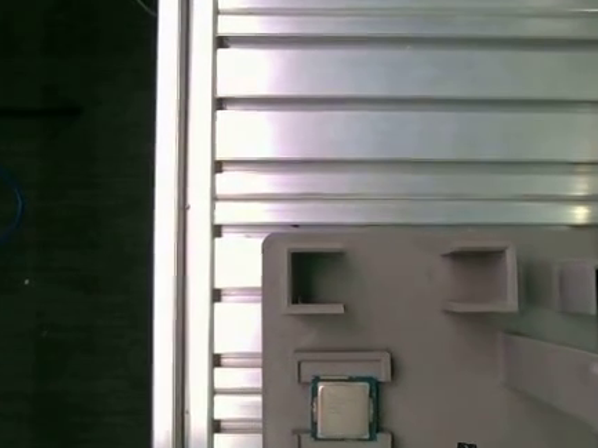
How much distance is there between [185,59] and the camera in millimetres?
359

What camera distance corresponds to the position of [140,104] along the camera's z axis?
1246 mm

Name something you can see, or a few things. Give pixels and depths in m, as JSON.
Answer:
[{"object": "cpu", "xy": [344, 408], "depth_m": 0.307}]

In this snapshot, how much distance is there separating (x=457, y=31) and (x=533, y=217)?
5.03 inches

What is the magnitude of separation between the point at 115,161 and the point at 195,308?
97.6 cm

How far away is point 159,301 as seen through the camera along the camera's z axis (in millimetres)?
339

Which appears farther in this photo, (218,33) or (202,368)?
(218,33)

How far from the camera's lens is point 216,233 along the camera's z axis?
1.138 ft

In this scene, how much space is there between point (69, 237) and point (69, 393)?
33.9cm

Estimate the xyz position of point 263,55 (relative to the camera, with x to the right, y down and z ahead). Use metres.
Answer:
(-0.022, -0.106, 0.355)

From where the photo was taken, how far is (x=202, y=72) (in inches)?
13.92

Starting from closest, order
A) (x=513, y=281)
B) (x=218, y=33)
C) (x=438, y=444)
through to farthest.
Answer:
(x=513, y=281) → (x=438, y=444) → (x=218, y=33)

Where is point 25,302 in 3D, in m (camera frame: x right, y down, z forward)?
(-0.598, 0.174, 1.206)

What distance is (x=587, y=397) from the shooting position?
0.201 meters

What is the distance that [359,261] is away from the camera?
0.331 metres

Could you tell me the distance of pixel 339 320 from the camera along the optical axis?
0.327 meters

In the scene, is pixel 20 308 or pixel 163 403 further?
pixel 20 308

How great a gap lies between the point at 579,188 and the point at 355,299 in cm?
15.8
